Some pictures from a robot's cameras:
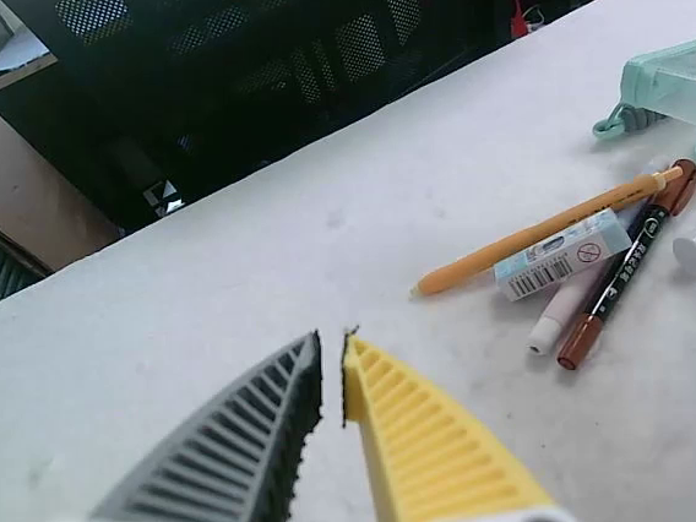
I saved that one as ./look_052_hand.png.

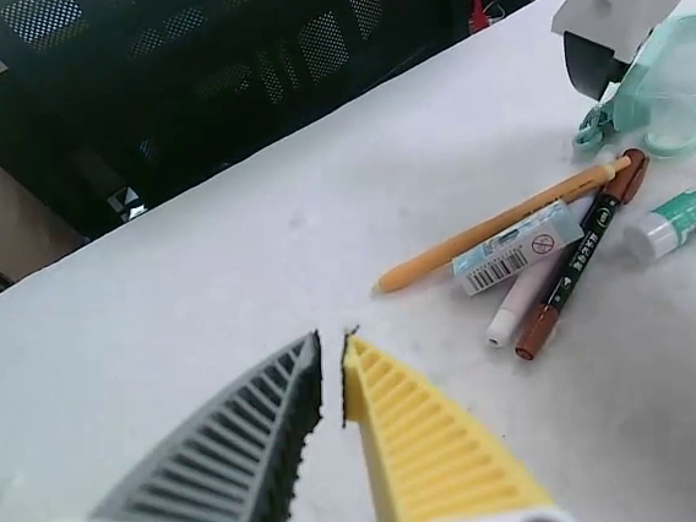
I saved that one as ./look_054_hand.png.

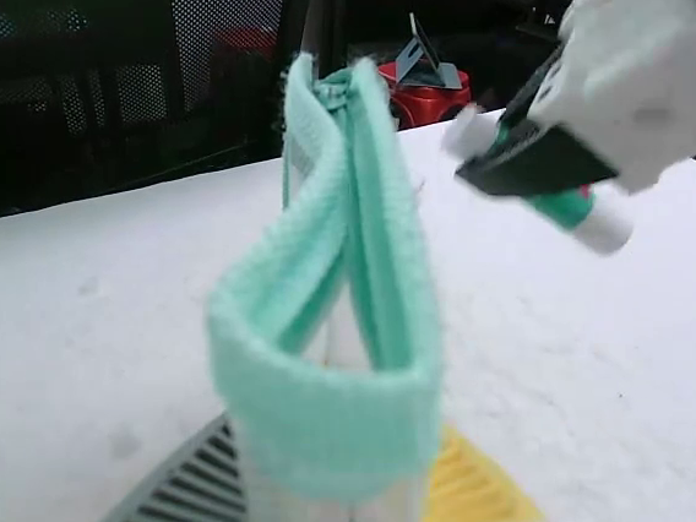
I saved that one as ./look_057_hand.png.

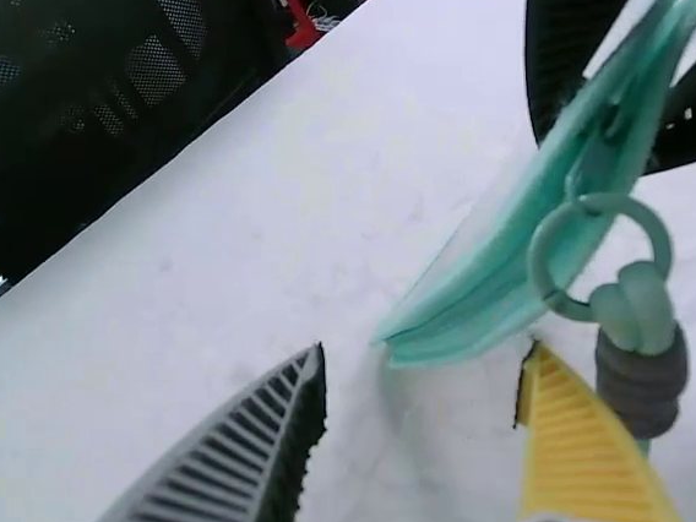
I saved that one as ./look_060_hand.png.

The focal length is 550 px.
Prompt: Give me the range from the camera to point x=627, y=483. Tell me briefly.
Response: Around 0.087 m.

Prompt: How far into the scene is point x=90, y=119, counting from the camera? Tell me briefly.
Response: I'd say 0.574 m.

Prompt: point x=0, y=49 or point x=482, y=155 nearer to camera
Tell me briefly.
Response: It looks like point x=482, y=155 is nearer.

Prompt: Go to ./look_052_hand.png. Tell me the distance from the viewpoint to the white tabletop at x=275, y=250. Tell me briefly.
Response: The white tabletop at x=275, y=250 sits about 0.371 m away.

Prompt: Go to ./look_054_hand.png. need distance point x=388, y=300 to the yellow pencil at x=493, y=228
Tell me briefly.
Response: I'd say 0.064 m.

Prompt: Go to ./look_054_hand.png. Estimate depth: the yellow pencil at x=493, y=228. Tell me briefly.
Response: It's about 0.276 m away.

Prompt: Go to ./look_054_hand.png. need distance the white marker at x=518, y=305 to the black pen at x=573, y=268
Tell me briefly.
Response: 0.031 m or so.

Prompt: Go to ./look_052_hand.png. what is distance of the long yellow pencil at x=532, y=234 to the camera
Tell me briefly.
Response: 0.273 m or so.

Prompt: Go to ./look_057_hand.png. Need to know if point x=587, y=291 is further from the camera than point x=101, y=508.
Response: Yes

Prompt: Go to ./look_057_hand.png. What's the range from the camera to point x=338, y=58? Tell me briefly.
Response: Approximately 2.135 m.

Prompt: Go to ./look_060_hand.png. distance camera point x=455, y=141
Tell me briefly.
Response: Depth: 0.385 m.

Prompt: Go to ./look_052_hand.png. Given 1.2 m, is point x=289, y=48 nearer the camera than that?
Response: Yes

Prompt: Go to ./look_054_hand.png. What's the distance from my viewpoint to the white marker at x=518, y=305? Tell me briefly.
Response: Roughly 0.240 m from the viewpoint.

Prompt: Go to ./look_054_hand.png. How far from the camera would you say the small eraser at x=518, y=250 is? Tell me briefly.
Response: Estimated at 0.248 m.

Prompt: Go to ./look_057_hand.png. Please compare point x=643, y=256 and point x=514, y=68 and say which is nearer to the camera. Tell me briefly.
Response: Closer: point x=643, y=256

